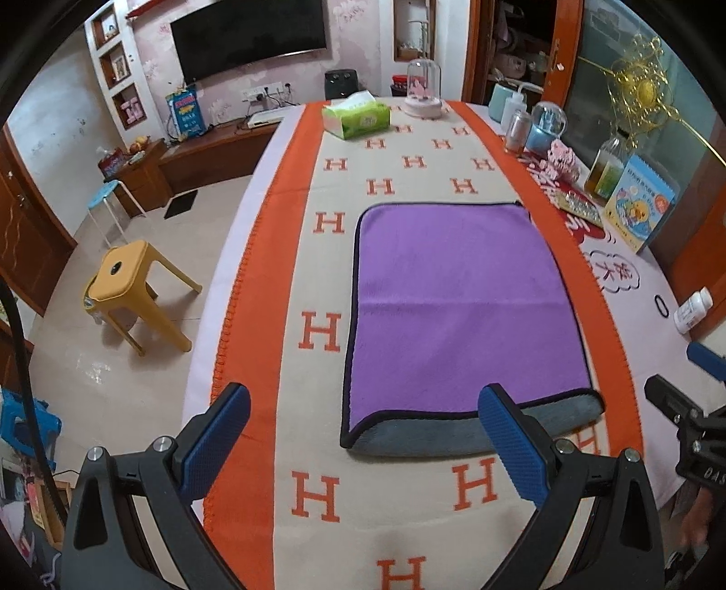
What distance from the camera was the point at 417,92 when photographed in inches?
22.65

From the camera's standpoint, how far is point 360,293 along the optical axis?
32.0 centimetres

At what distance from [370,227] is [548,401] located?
1.030 feet

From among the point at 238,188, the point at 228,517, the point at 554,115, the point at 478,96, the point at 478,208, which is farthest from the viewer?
the point at 238,188

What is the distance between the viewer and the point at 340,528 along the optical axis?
194mm

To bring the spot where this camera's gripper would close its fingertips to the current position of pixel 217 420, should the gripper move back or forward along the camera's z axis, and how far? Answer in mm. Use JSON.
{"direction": "back", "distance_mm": 49}

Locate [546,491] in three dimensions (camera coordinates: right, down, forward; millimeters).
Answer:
(52, 52, 52)

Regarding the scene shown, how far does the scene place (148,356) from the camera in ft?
3.625

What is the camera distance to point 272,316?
1.030 feet

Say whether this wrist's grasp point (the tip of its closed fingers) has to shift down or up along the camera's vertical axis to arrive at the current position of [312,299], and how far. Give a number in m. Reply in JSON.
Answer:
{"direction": "up", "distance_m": 0.044}

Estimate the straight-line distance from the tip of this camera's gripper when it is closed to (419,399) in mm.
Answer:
146

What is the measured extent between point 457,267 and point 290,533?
35.1cm

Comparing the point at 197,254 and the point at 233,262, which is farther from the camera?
the point at 197,254

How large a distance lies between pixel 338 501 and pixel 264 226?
37.6 centimetres

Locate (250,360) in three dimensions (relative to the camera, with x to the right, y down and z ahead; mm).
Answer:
(-121, 58, 285)

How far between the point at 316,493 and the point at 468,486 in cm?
14.2

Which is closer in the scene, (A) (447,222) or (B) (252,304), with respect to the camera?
(B) (252,304)

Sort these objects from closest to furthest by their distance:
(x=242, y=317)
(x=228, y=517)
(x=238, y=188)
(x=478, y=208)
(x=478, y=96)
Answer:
(x=228, y=517)
(x=242, y=317)
(x=478, y=208)
(x=478, y=96)
(x=238, y=188)

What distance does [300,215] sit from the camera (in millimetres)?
405

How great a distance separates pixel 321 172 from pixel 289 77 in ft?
5.907

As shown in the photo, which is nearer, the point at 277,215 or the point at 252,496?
the point at 252,496

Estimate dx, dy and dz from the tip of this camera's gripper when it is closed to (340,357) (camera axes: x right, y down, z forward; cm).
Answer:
(-2.1, 1.7, 15.5)

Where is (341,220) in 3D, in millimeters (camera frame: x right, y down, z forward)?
(-29, -127, 394)

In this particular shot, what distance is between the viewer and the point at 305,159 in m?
0.502

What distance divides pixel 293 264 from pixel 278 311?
0.070 m

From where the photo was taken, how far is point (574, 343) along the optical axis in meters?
0.270

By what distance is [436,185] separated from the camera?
437 millimetres
